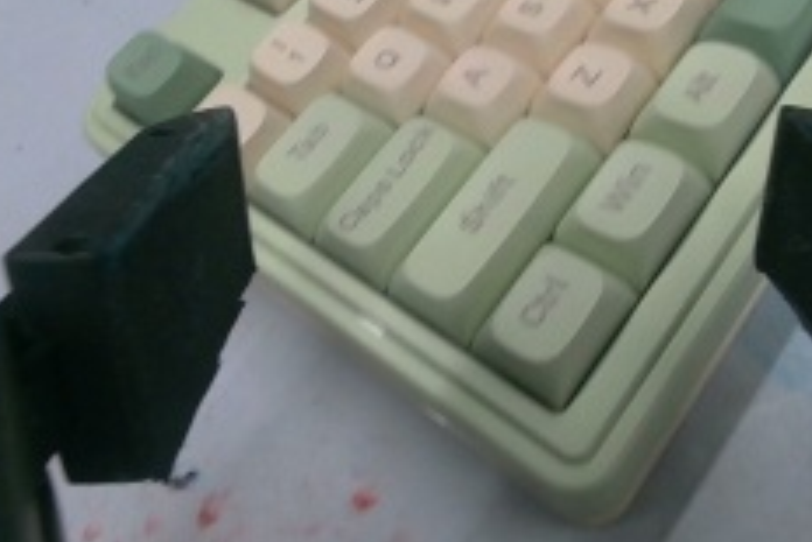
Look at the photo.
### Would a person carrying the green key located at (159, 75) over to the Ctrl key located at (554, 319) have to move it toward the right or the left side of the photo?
right

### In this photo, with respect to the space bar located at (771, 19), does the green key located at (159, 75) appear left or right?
left

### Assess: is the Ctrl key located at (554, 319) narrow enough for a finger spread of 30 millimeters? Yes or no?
Yes

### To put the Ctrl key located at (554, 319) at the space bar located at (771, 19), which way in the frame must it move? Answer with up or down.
up

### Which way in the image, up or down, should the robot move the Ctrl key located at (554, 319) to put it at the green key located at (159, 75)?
up

